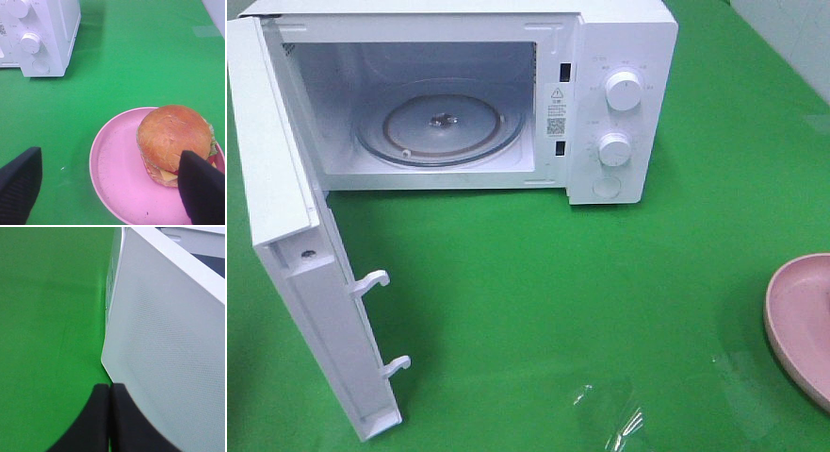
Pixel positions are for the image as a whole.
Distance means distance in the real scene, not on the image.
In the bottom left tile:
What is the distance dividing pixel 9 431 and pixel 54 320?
0.572 feet

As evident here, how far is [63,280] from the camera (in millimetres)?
527

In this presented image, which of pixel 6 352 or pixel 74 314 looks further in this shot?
pixel 74 314

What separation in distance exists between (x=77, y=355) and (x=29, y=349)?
0.188 ft

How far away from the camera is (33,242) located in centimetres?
60.5

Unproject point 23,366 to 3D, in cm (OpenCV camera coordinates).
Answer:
(-10.2, 3.0, 38.0)

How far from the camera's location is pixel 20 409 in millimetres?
336

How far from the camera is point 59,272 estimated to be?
54.0 centimetres

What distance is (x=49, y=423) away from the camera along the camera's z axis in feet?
1.077

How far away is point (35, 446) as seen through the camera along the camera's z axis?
0.309 m

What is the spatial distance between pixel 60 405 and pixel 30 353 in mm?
83

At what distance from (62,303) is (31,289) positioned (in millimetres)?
55

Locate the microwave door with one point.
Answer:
(192, 362)

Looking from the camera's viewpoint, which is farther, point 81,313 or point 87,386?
point 81,313

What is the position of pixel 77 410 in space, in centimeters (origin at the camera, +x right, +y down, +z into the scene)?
(-3.6, 7.3, 34.3)

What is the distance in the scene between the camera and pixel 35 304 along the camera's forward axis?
469 millimetres

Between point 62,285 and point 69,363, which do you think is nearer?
point 69,363

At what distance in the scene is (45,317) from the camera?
0.450m
